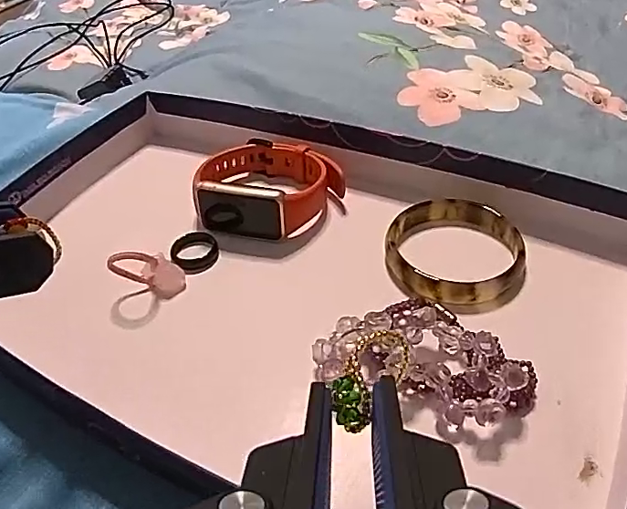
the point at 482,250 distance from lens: 0.244 m.
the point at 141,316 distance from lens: 0.226 m.
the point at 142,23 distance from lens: 0.903 m.
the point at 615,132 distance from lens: 0.465 m.
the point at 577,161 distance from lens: 0.418 m.
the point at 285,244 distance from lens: 0.255 m.
